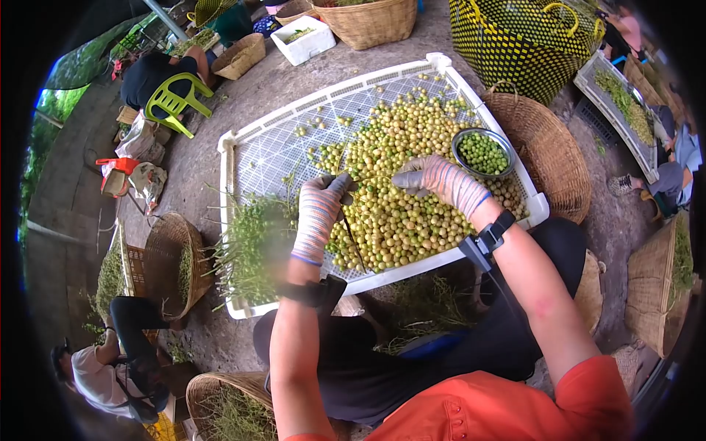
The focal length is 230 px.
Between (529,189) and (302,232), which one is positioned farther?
(529,189)

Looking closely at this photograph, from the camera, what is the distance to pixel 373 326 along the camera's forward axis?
625 millimetres

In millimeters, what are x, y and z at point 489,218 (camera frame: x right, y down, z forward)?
(181, -5, 291)

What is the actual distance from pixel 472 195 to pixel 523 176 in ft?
0.870

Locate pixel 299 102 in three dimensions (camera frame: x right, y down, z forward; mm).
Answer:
(-204, -380, 630)

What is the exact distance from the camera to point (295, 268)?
286mm

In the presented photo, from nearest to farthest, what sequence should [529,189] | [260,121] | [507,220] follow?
[507,220] → [529,189] → [260,121]

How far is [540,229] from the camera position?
0.992ft

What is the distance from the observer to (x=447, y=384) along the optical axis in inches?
10.17

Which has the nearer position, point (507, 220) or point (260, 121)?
point (507, 220)

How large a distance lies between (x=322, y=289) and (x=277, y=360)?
0.124m

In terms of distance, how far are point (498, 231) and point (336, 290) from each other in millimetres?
257

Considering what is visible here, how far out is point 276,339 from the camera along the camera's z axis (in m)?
0.260

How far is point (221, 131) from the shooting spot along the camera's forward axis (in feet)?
4.010

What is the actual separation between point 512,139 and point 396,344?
93.8 cm

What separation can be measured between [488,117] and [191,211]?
4.660 ft

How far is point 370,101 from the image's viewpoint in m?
0.614

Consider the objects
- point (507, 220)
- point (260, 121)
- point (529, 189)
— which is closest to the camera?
point (507, 220)

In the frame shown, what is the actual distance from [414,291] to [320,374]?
40.2 centimetres

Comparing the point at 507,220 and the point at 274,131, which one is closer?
the point at 507,220

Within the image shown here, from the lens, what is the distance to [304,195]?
12.79 inches

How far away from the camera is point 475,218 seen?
310mm

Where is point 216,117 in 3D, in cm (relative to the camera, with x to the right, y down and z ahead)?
(-107.5, -76.0, 127.3)
